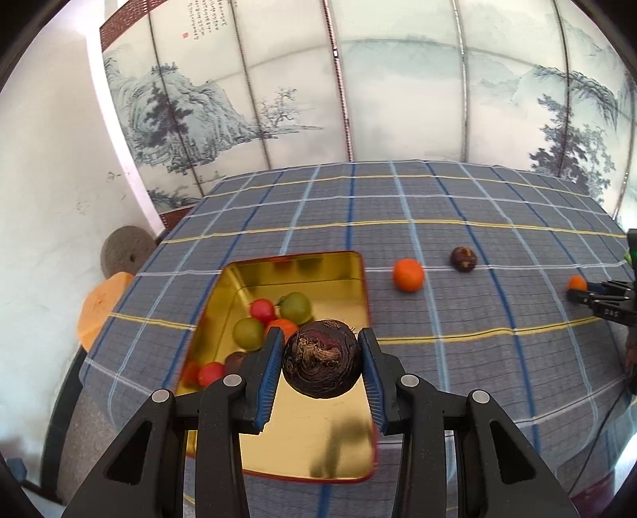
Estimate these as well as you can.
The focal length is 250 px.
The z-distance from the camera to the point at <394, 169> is 57.9 centimetres.
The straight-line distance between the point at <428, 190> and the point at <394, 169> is 14.2 centimetres.
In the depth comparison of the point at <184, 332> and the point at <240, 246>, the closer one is the point at <184, 332>.
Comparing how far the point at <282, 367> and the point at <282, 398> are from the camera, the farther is the point at <282, 398>.
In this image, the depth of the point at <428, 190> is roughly 47.4 centimetres.
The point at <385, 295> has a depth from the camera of 29.0 centimetres.
